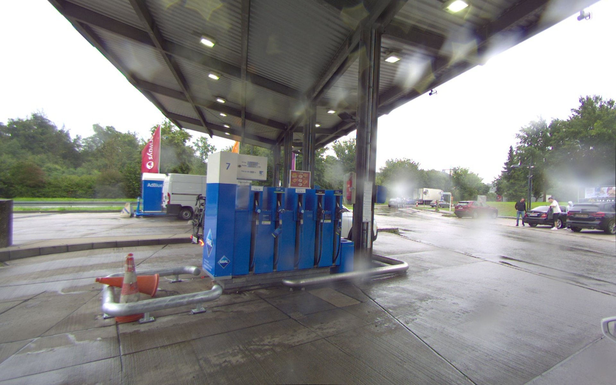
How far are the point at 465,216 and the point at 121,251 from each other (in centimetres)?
2719

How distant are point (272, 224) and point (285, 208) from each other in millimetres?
422

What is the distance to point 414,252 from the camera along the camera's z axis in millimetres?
8143

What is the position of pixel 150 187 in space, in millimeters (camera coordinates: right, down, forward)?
(-9478, -421, 18692)

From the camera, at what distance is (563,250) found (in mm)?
9221

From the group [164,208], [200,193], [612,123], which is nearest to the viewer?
[200,193]

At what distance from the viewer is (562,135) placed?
4450cm

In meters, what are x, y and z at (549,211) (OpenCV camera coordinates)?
(14.52, 0.99, 19.15)

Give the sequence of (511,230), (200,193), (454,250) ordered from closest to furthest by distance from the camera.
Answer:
1. (200,193)
2. (454,250)
3. (511,230)

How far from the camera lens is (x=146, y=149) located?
84.0ft

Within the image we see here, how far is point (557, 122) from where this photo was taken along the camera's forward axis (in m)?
42.9

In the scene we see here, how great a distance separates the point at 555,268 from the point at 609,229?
13.8 meters

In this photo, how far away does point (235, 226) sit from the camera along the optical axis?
15.6 feet

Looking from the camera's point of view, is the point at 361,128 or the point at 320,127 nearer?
the point at 361,128

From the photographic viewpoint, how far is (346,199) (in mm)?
6560

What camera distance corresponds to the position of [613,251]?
9.43m

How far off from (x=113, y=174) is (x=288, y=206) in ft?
131

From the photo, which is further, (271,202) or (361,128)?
(361,128)

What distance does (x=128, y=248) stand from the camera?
25.7ft

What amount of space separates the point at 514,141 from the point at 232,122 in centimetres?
5064

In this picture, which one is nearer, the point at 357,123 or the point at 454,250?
the point at 357,123

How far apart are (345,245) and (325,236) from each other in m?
0.55

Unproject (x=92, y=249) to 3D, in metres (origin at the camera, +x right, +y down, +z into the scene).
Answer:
(-5.25, 1.27, 7.62)
